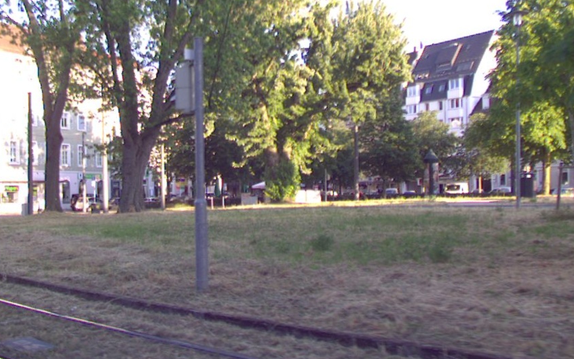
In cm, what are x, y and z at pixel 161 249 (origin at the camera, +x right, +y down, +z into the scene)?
(-246, 132, 1302)

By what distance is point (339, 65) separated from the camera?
5777 centimetres

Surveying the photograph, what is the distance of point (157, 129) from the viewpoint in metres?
26.0

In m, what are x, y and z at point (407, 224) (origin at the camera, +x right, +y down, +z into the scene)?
(2.82, 1.05, 16.36)

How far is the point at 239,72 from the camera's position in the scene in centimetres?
2492

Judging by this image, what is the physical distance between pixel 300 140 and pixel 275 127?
3063mm

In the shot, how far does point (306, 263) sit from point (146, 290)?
2548mm

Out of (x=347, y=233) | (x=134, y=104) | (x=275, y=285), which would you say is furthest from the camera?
(x=134, y=104)

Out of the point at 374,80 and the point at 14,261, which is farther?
the point at 374,80

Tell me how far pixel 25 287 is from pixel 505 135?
38.7 m

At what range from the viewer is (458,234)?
1370 centimetres

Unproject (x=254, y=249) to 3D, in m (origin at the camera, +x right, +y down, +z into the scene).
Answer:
(-0.65, 1.29, 12.80)

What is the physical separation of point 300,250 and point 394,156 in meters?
57.8

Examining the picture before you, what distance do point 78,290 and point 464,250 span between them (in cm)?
584

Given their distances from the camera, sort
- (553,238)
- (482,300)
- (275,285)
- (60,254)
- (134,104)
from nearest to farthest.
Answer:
1. (482,300)
2. (275,285)
3. (553,238)
4. (60,254)
5. (134,104)

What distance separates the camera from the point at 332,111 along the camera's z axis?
48457mm

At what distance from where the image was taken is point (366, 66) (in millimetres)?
48809

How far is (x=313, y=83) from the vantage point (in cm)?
5376

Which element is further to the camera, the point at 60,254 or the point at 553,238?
the point at 60,254

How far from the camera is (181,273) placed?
978cm

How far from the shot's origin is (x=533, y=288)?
7449 mm

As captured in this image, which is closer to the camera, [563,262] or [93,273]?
[563,262]

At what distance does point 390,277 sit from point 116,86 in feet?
62.1
